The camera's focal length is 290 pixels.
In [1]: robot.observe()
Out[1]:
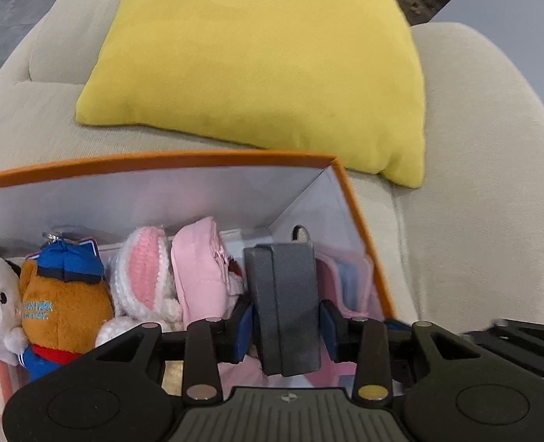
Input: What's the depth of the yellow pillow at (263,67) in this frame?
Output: about 25.4 cm
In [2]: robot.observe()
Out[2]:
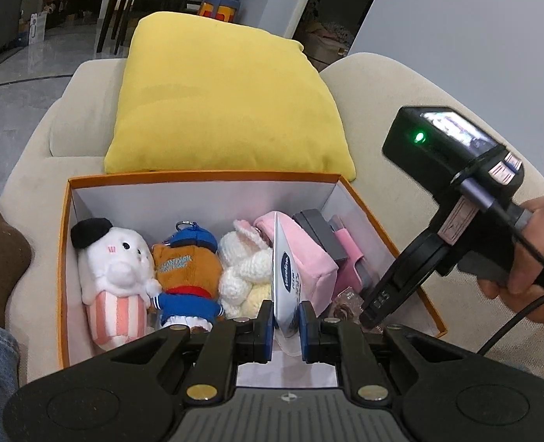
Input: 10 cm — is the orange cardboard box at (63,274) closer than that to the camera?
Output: no
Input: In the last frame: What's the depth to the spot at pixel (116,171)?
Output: about 39.8 cm
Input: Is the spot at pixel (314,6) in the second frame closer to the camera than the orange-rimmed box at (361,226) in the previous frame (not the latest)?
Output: no
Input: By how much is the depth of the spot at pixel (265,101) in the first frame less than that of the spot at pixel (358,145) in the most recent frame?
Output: 29.9 cm
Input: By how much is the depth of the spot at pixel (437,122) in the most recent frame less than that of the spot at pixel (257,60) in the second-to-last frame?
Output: 8.6 cm
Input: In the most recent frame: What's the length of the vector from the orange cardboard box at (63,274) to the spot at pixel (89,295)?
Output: about 5.5 cm
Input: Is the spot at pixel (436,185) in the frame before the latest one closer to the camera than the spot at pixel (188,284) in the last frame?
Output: no
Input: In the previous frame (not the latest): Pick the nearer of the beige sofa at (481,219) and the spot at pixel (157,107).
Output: the spot at pixel (157,107)
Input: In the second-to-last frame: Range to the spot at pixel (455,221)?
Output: about 33.9 cm
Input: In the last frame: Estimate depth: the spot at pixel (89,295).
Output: about 20.5 cm
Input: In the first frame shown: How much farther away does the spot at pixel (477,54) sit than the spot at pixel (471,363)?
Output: about 30.0 cm
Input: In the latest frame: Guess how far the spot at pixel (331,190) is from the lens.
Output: about 33.9 cm
